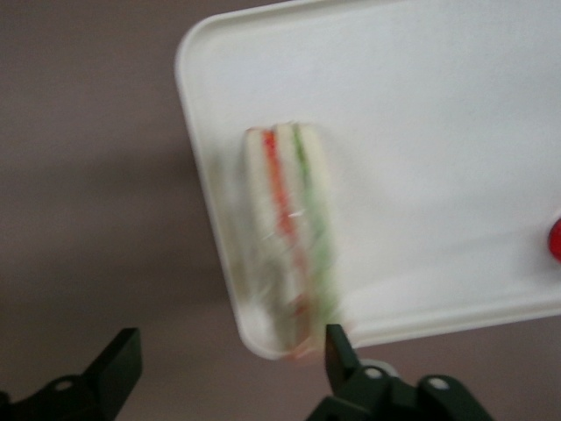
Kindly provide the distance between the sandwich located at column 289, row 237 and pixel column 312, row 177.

4.7 centimeters

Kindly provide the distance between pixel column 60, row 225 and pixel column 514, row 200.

35.9 centimeters

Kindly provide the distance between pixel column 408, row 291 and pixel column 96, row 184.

26.6 centimeters

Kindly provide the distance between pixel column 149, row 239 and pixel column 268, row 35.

17.7 centimeters

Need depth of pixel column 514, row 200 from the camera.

26.6 centimeters

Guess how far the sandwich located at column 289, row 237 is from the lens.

24.9 centimeters

